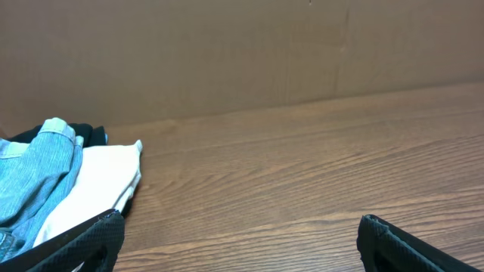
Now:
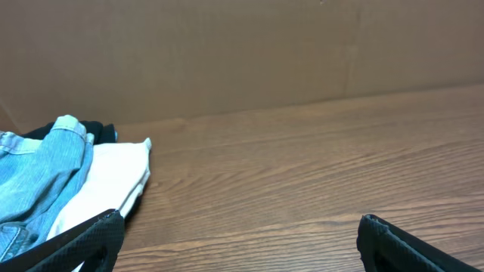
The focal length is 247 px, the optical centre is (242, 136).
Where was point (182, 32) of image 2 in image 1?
[172, 33]
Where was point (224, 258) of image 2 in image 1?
[216, 260]
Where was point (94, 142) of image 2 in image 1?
[84, 145]
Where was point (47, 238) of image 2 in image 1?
[34, 243]
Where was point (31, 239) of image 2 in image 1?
[17, 246]
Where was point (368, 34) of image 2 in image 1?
[357, 35]
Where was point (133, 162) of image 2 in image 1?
[123, 164]
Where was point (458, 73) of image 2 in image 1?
[445, 73]
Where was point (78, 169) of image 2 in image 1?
[67, 173]
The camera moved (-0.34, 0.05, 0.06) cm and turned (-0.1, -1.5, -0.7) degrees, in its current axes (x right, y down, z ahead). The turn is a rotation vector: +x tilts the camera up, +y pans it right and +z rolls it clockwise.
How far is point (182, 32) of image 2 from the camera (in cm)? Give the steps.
Same point in image 1: (172, 33)
Lens distortion: small
Without the rotation = (172, 33) rotated by (0.1, 1.5, 0.7) degrees = (180, 32)
Disparity in x = 180 − 182 = -2 px, too small to triangulate
Depth ≈ 50.9 cm
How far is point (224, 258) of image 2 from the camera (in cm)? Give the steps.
Same point in image 1: (216, 260)
Lens distortion: small
Without the rotation = (216, 260) rotated by (0.1, 1.5, 0.7) degrees = (221, 259)
Disparity in x = 221 − 224 = -3 px, too small to triangulate
Depth ≈ 27.0 cm
